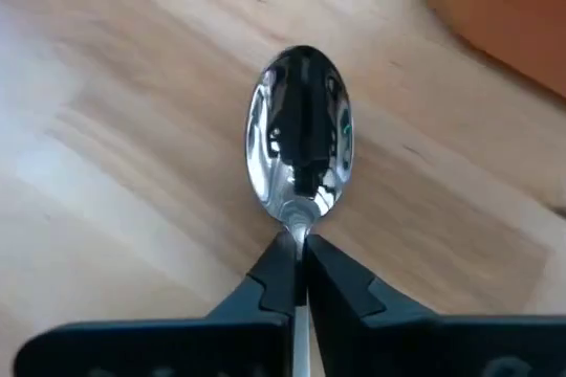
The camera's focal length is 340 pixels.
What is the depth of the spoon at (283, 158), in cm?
10.4
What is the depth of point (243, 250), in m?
0.110
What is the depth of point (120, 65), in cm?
12.1
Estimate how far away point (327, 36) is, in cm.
12.5
